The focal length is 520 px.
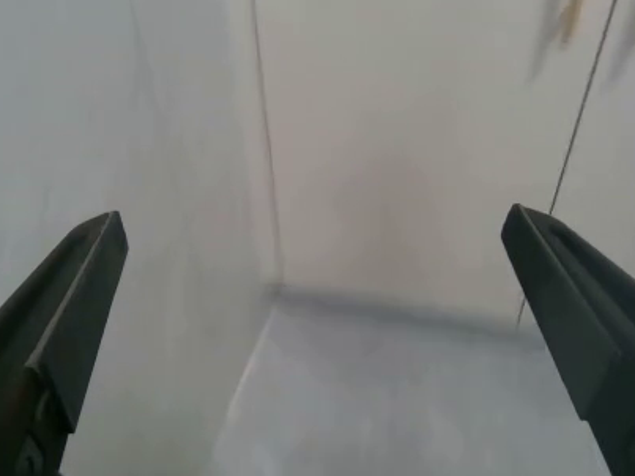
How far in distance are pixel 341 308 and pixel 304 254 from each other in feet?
0.637

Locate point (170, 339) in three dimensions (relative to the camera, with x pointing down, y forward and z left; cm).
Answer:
(12.9, 63.8, 18.9)

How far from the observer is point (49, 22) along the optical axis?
42.1 cm

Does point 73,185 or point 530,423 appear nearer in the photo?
point 73,185

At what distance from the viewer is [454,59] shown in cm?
60.6

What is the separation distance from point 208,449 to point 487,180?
573 millimetres

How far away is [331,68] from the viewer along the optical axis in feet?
2.127

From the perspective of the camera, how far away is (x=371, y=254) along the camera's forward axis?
0.827 metres

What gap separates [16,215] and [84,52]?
0.165 meters

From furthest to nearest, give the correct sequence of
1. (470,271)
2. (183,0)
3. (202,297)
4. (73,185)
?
1. (470,271)
2. (202,297)
3. (183,0)
4. (73,185)

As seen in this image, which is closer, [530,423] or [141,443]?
[141,443]

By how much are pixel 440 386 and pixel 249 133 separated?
0.526 m

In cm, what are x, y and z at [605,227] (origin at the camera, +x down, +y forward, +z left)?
(-1.4, 70.3, -37.8)

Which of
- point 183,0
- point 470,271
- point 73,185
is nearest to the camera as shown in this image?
point 73,185

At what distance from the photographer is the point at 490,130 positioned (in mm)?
652

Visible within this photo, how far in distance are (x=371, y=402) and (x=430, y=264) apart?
25.4 cm

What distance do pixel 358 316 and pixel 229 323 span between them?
294 mm

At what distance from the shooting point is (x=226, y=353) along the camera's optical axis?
80.5 cm

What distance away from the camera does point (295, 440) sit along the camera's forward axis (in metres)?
0.802

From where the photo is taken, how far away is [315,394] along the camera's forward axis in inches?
34.04

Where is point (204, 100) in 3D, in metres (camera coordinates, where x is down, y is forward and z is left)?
(-0.176, 0.643, 0.147)

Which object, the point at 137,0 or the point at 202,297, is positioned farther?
the point at 202,297

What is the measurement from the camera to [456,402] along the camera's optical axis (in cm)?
85.6
